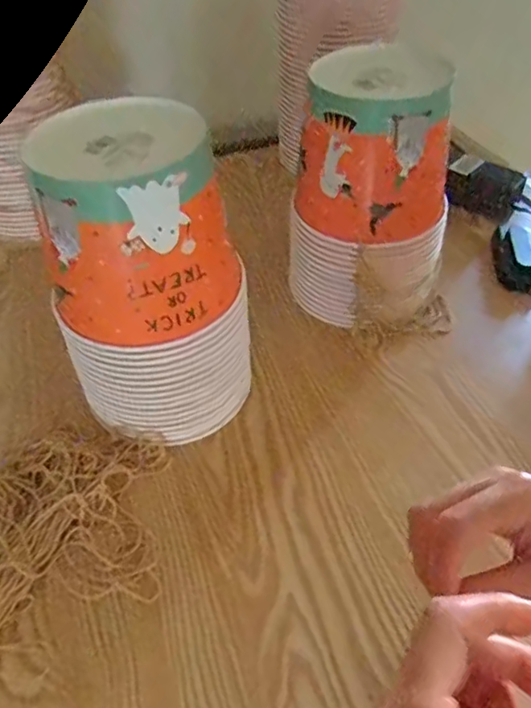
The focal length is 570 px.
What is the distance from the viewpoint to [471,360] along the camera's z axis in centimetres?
60.2

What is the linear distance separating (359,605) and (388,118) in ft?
1.28

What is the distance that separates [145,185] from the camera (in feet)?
1.19

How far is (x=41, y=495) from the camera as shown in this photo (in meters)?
0.47

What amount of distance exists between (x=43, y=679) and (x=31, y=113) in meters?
0.58

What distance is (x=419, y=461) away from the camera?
1.667ft

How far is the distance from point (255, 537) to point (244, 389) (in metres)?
0.13

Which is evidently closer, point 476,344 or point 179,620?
point 179,620

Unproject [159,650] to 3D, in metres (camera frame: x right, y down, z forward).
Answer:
(-0.075, 0.211, 0.405)

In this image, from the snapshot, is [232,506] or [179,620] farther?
[232,506]

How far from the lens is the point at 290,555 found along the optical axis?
0.45 m

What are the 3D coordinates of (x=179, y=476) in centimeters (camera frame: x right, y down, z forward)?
(-7.6, 10.8, 50.2)

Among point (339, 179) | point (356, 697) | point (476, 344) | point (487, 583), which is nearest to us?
point (487, 583)

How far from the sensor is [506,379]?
0.58 m

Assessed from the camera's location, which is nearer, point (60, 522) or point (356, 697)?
point (356, 697)

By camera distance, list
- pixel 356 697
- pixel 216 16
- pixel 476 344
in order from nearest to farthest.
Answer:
1. pixel 356 697
2. pixel 476 344
3. pixel 216 16

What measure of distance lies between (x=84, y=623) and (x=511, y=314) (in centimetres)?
53.6

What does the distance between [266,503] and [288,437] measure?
0.239ft

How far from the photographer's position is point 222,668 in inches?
15.58

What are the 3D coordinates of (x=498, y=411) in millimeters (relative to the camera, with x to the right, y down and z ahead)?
(226, 56, 552)

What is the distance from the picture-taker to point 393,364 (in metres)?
0.59

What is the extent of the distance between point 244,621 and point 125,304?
24.7 cm

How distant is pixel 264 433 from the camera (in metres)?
0.54
